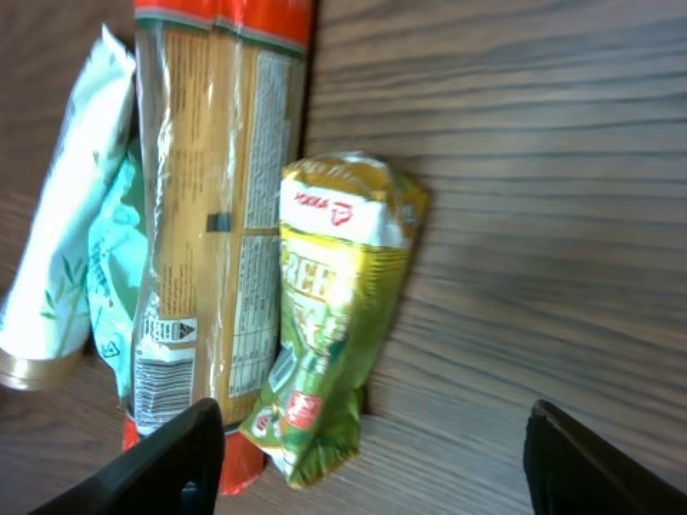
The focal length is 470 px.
Looking at the image, how far left or right of the fingertips is the teal packet? Round it.
Answer:
Left 5 inches
How far is the teal packet in front of your fingers, counting only the gripper's forward direction? Round it.
Answer:
Around 5 inches
